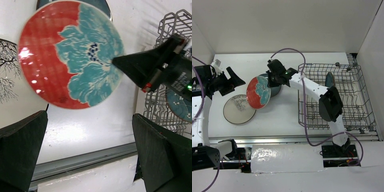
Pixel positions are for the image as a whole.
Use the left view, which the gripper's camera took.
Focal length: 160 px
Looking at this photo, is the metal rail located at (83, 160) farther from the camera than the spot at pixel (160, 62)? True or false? true
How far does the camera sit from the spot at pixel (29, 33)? 29.4 centimeters
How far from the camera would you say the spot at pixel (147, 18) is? 56.1 centimeters
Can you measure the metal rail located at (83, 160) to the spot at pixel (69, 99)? 23.6 centimeters
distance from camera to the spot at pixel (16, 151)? 9.4 centimeters
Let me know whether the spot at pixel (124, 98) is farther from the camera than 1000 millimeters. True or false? false
